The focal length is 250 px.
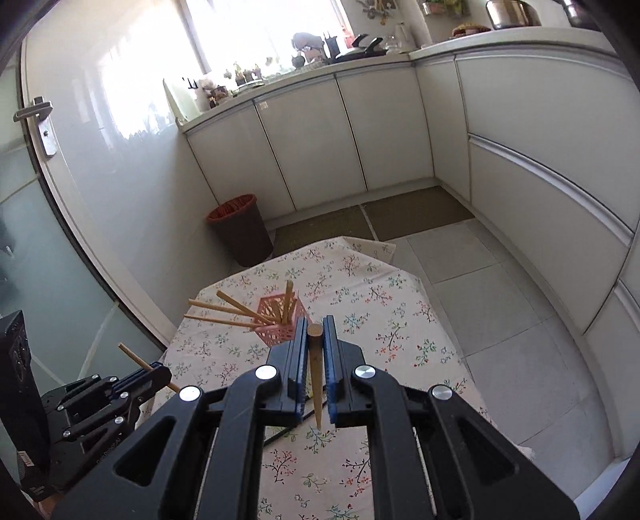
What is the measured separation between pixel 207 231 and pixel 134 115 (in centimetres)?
67.9

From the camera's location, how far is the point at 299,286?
57.6cm

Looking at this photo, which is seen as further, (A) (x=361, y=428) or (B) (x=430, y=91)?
(B) (x=430, y=91)

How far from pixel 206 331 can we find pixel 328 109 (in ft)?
3.493

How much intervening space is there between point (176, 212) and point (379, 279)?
0.864m

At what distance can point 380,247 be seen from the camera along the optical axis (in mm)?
694

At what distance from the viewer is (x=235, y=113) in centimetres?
99.3

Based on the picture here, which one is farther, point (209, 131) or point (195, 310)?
point (209, 131)

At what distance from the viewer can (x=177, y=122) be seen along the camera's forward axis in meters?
0.966

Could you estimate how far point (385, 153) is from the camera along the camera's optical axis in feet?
3.778

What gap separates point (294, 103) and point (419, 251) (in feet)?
2.882

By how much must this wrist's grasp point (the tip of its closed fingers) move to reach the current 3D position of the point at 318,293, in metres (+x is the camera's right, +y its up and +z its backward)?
(0.005, -0.026, -0.416)

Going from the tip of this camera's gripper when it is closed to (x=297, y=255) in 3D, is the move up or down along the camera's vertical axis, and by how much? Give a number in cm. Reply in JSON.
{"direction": "up", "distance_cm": 6.2}

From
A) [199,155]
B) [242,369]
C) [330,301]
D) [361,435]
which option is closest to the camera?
[361,435]

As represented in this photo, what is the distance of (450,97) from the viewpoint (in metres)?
0.710

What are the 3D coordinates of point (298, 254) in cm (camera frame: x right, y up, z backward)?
(-4.5, 2.9, -65.7)

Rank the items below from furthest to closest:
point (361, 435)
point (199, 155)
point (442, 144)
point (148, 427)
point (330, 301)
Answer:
point (199, 155)
point (442, 144)
point (330, 301)
point (361, 435)
point (148, 427)

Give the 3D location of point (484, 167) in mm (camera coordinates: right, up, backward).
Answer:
(626, 361, -702)

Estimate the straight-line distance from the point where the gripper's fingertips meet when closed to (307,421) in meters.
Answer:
0.286

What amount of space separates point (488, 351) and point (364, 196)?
1.021 m

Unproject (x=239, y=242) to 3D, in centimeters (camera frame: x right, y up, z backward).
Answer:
(-36.1, 10.7, -113.9)

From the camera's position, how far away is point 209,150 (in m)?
1.099

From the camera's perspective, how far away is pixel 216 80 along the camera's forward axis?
1277 millimetres

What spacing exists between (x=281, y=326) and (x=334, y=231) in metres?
0.906

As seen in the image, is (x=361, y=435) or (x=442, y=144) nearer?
(x=361, y=435)

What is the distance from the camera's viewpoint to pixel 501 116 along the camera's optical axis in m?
0.480

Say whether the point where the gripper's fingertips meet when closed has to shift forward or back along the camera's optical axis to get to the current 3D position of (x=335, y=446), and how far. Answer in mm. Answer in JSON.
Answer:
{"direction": "forward", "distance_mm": 154}
